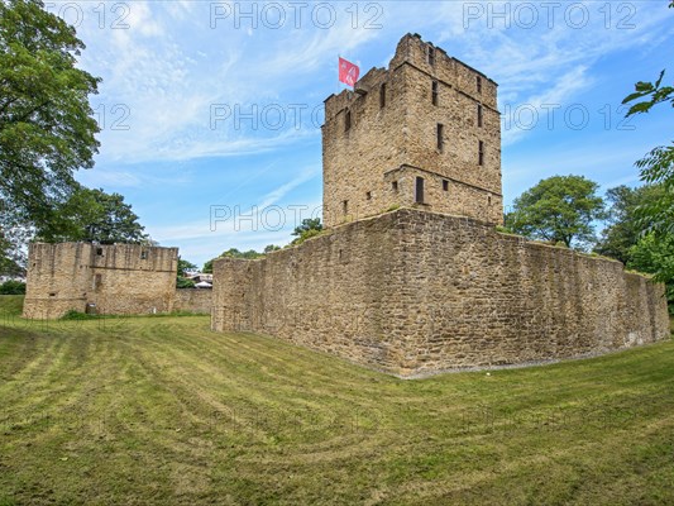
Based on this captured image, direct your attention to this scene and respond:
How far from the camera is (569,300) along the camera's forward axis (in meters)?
12.4

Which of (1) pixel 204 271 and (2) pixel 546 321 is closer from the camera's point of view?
(2) pixel 546 321

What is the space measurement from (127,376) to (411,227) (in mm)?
7361

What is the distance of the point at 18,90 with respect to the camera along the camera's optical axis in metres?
10.6

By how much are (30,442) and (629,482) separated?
703cm

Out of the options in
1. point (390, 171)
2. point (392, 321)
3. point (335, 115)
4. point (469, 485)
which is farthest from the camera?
point (335, 115)

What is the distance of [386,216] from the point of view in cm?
921

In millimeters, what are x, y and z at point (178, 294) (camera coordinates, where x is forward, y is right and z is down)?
(30935, -13346, 3460)

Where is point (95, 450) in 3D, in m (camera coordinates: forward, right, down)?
(4.41, -2.91, 2.38)

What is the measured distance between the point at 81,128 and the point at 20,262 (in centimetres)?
4352

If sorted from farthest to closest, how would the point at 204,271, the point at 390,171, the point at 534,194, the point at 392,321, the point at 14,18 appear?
the point at 204,271 > the point at 534,194 > the point at 390,171 > the point at 14,18 > the point at 392,321

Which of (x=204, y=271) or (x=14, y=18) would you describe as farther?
(x=204, y=271)

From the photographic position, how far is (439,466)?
166 inches

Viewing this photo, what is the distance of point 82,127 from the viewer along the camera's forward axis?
12.4 m

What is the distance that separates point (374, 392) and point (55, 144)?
11.4 metres

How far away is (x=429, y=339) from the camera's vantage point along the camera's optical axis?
8856 millimetres

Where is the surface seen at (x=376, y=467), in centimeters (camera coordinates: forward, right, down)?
(417, 44, 243)

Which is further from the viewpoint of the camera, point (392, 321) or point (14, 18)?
point (14, 18)

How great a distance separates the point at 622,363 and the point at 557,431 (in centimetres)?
841

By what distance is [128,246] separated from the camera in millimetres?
29016

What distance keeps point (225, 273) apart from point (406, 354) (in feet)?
40.6

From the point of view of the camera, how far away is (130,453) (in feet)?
14.3

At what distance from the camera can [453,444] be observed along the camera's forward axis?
4.81 m
